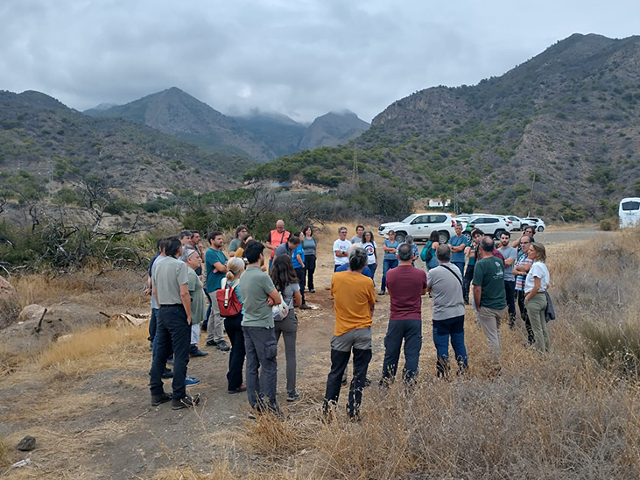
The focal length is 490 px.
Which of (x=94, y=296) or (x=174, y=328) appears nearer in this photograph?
(x=174, y=328)

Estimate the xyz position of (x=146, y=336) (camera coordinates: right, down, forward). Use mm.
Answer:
(-2966, 1662, 8551)

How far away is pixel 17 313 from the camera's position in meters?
10.4

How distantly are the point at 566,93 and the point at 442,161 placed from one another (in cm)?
2150

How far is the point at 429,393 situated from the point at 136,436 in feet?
9.67

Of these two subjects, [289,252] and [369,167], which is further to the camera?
[369,167]

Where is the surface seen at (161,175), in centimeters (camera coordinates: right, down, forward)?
(-1579, -644, 4971)

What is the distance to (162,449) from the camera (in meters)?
4.60

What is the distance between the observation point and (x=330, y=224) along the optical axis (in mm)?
28325

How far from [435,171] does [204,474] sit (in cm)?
5586

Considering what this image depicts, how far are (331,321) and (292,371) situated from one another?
4005 millimetres

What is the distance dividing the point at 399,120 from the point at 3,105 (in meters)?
51.6

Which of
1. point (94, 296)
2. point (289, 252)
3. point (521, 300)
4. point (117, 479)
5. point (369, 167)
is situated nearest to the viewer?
point (117, 479)

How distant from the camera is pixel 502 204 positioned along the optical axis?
45.8 m

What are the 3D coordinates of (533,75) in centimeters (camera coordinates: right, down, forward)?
(3386, -2601, 7518)

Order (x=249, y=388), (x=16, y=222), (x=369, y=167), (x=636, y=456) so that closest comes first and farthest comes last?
(x=636, y=456) → (x=249, y=388) → (x=16, y=222) → (x=369, y=167)

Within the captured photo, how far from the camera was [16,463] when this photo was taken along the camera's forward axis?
4.50 m

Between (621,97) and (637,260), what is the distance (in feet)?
184

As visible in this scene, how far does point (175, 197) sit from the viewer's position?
41315mm

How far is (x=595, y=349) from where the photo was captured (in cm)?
567

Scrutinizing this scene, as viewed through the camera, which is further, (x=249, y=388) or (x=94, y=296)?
(x=94, y=296)

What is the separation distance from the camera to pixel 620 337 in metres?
5.56

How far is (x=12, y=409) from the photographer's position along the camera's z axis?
5.97m
